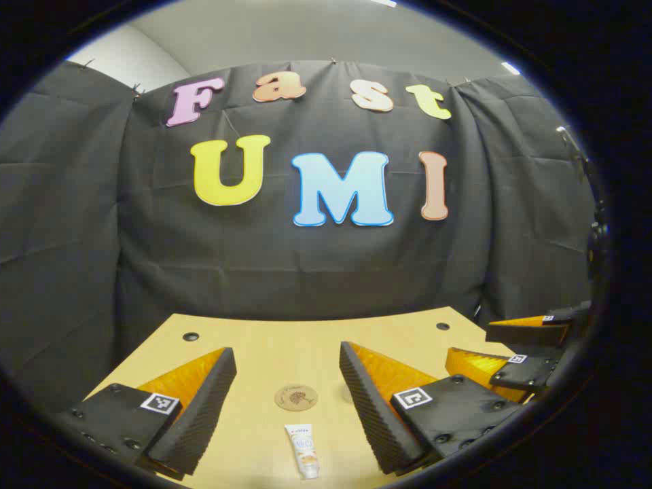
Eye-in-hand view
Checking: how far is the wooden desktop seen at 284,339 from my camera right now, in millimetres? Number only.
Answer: 615
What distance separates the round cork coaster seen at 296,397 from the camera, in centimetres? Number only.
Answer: 36.8
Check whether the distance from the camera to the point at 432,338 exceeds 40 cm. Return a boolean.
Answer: True
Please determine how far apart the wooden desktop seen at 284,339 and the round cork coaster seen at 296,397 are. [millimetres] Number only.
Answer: 263
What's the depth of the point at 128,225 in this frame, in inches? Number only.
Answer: 28.9
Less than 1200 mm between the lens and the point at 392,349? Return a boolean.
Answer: True
